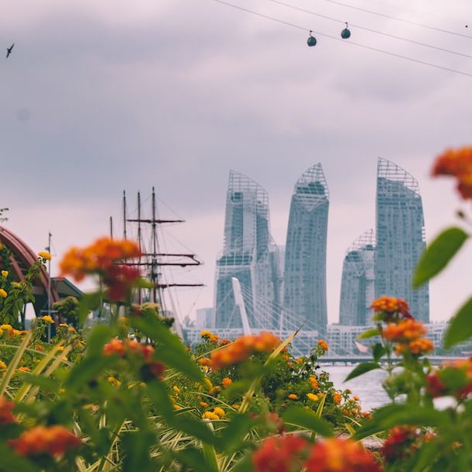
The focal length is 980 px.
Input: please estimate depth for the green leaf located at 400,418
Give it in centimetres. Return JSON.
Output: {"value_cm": 49.7}
